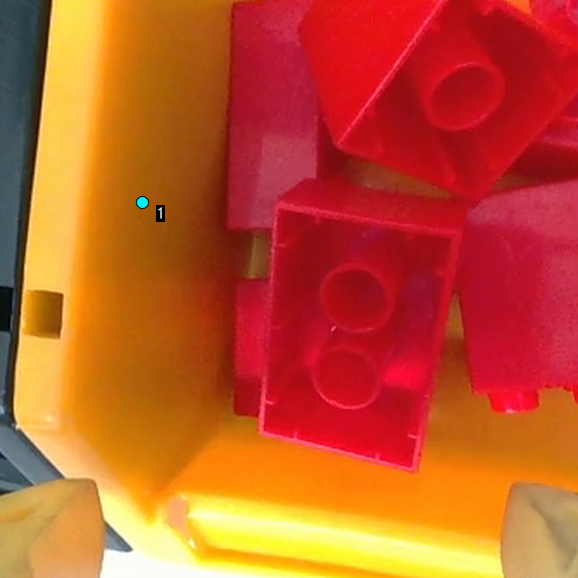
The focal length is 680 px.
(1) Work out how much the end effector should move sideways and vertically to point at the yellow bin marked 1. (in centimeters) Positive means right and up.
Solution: [-2.6, 3.3]
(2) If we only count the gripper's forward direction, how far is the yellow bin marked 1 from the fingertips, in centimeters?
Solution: 3.5
